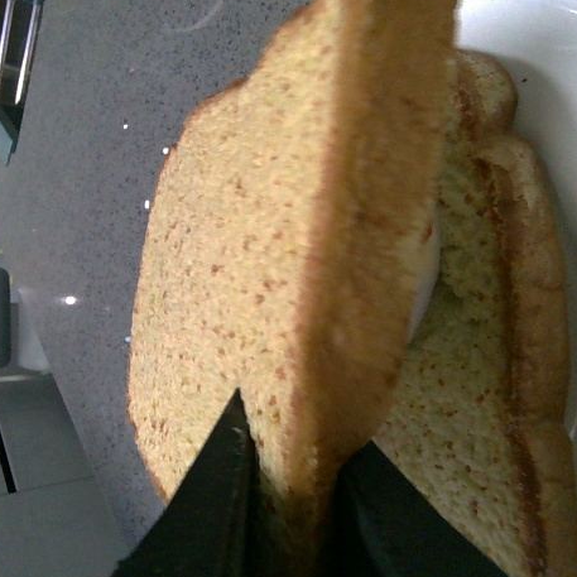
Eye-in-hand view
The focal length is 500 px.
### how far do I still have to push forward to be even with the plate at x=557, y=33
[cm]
Approx. 6.4 cm.

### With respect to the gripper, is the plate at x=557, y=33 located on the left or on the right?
Right.

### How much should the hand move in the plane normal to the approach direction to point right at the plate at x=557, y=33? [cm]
Right: 7.5 cm and up: 6.3 cm.

